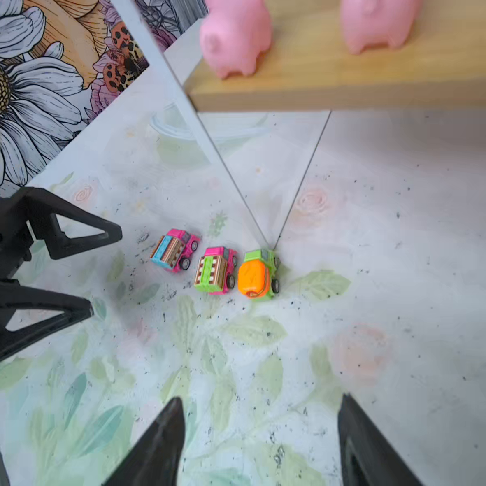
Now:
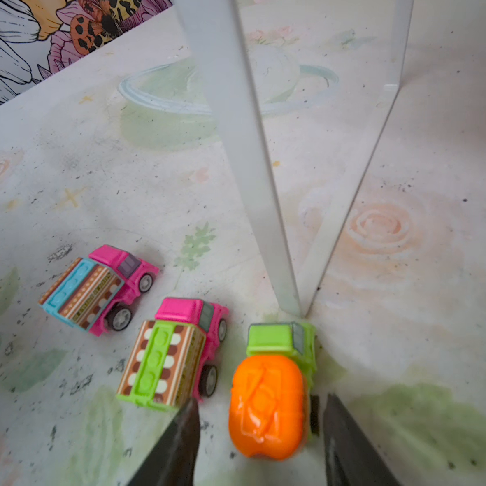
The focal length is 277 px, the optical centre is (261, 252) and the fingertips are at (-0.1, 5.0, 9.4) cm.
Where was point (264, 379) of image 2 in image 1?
[249, 269]
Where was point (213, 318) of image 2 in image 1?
[229, 254]
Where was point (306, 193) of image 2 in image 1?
[275, 186]
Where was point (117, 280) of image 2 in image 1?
[182, 244]
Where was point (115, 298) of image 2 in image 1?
[181, 253]
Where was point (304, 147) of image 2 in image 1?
[273, 157]
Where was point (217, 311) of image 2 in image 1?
[231, 252]
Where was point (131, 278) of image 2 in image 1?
[187, 243]
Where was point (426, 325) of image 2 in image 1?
[327, 245]
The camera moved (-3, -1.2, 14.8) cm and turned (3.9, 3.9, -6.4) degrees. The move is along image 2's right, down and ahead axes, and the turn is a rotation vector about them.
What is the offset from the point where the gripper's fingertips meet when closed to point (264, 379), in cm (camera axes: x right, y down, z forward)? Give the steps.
Same point in image 1: (249, 269)
Lens distortion: small
Corrected for the turn = (249, 269) rotated by (-3.9, -3.9, 6.4) degrees = (227, 286)
Parallax in y = 286 − 379 = -93 px
Pixels from centre = 286 − 252 = 34 px
Depth = (focal length × move down − pixels from centre × move ahead) / parallax = (277 × (-1.2) − 34 × 14.8) / (-93) = (-332.4 − 503.2) / (-93) = -835.6 / (-93) = 9.0 cm
Right of the camera ≈ 0.1 cm
Down from the camera ≈ 3.8 cm
From the fingertips = (right, down, depth) − fingertips = (0.1, 3.8, 9.0) − (-0.1, 5.0, 9.4) = (0.2, -1.2, -0.4) cm
Between the fingers? maybe
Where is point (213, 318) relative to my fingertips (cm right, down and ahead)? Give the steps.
Same point in image 1: (229, 254)
Lens distortion: small, but non-square pixels can throw off triangulation
Depth by eye ≈ 13.0 cm
Right of the camera ≈ -2.3 cm
Down from the camera ≈ 2.9 cm
From the fingertips = (right, down, depth) − fingertips = (-2.3, 2.9, 13.0) − (-0.1, 5.0, 9.4) = (-2.2, -2.1, 3.6) cm
Between the fingers? no
